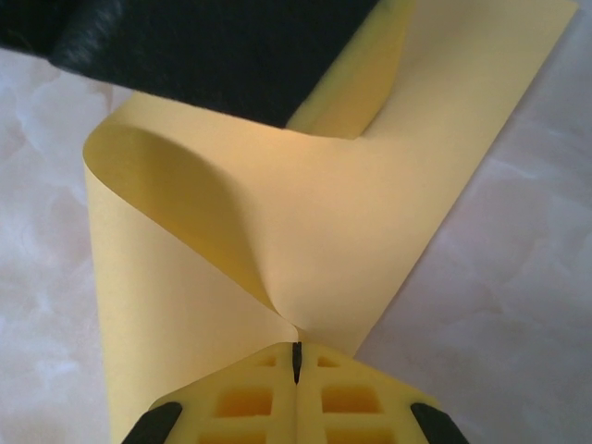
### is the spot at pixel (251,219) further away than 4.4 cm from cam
yes

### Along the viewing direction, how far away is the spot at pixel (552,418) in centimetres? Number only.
8.5

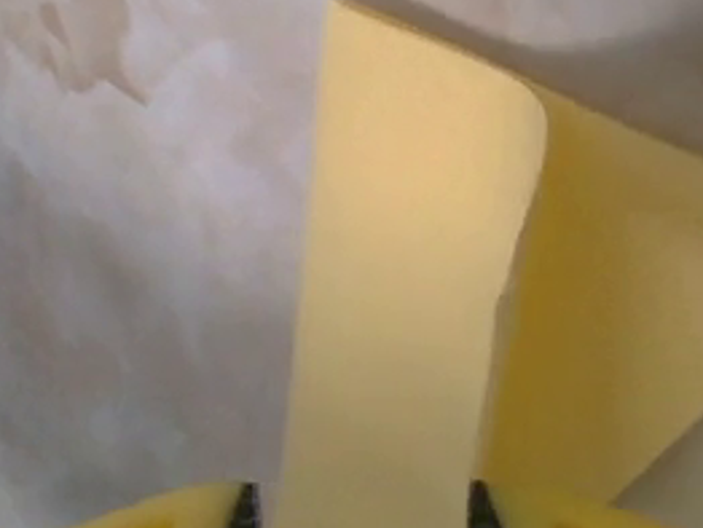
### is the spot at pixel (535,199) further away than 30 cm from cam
no

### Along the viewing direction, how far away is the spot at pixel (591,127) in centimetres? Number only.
13.1

